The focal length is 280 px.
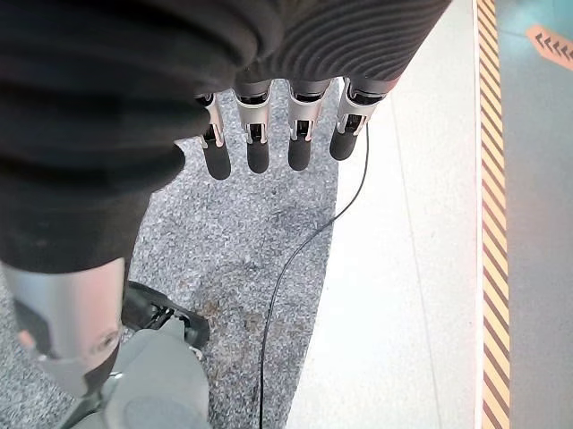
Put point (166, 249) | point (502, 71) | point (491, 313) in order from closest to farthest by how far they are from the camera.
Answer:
1. point (166, 249)
2. point (491, 313)
3. point (502, 71)

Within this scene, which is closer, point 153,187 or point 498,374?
point 153,187

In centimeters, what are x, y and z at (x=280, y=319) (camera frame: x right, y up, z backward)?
(1.0, -18.2, -56.4)

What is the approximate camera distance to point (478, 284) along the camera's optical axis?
70.5cm

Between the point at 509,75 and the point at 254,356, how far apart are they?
1180 millimetres

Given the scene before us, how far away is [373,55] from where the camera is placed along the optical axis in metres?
0.077

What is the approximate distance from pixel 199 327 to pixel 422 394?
0.493 meters

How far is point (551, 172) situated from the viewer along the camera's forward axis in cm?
86.5

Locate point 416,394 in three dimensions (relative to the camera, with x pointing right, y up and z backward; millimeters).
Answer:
(298, -353, -605)

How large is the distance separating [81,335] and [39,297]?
2.1 cm

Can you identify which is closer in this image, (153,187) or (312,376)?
(153,187)

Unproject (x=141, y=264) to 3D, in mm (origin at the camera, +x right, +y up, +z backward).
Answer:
(-244, -67, -517)

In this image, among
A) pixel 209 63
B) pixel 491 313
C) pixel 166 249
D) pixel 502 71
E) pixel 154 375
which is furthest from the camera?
pixel 502 71

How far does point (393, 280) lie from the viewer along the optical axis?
65.9 centimetres

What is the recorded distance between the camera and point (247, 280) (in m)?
0.565

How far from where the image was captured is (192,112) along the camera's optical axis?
0.204ft

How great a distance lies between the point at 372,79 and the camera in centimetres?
9.0

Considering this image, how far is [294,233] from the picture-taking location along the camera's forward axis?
0.618 metres

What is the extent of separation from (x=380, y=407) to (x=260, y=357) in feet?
0.895

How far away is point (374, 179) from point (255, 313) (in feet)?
1.446

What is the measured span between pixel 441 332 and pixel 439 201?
32.6cm

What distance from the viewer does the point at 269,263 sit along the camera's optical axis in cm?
58.6
